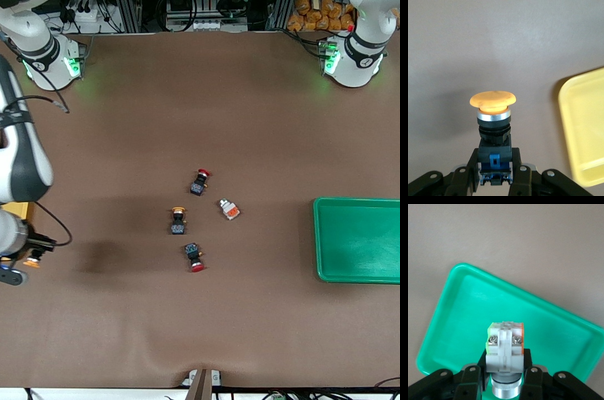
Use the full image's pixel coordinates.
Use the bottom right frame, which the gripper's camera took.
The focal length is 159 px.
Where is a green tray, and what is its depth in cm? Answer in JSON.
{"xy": [462, 310], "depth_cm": 33.1}
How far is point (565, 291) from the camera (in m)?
0.320
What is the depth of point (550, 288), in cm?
31.9
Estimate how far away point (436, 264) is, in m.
0.314
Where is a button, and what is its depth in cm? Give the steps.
Location: (504, 347)
Endpoints: (485, 360), (523, 360)
Size in pixels = 523 - 485 = 38 px
Actual size ≈ 3.0 cm
Depth = focal length * actual size / size in pixels = 159 * 3.0 / 38 = 12.6 cm
